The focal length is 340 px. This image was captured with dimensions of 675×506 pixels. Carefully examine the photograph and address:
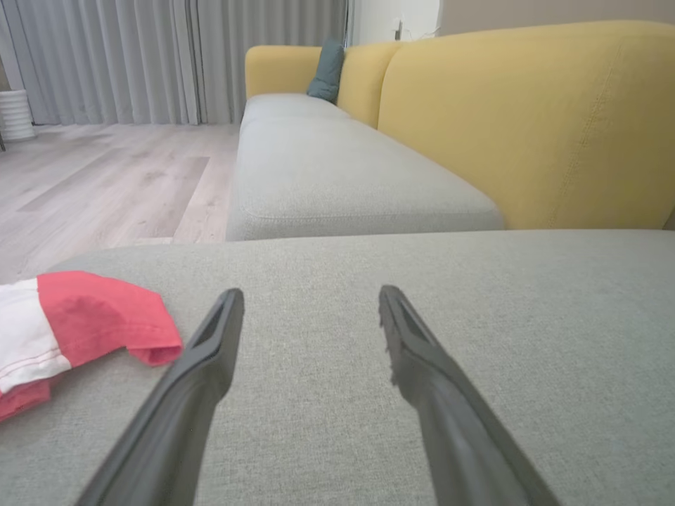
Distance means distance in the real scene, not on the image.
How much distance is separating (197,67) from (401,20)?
81.74 inches

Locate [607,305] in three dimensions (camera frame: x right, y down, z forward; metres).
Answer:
(0.264, 0.052, 0.348)

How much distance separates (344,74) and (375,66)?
23.64 inches

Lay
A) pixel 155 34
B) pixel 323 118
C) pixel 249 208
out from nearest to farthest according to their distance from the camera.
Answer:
pixel 249 208 → pixel 323 118 → pixel 155 34

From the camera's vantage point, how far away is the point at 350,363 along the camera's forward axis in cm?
26.1

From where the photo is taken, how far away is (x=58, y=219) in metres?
1.310

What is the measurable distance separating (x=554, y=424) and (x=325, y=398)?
15.2 cm

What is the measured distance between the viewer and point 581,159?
2.109ft

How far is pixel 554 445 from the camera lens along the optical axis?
217 mm

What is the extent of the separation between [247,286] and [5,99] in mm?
3301

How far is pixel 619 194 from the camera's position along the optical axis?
0.672 m

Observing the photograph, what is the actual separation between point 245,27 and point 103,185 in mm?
2346

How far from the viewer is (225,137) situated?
114.61 inches

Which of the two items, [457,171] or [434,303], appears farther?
[457,171]

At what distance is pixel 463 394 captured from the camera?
6.8 centimetres

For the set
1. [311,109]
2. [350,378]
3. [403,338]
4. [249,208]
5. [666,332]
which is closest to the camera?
[403,338]

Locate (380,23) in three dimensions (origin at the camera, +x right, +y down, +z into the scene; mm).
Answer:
(298, -1624, 2492)

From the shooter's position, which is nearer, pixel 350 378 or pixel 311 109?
pixel 350 378

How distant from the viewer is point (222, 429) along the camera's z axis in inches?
8.20

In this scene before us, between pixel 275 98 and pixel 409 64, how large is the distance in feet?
4.002

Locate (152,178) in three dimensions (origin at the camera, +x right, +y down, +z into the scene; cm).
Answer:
(-102.5, -41.7, 183.5)

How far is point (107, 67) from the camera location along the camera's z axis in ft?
10.035

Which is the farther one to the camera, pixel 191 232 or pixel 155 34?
pixel 155 34
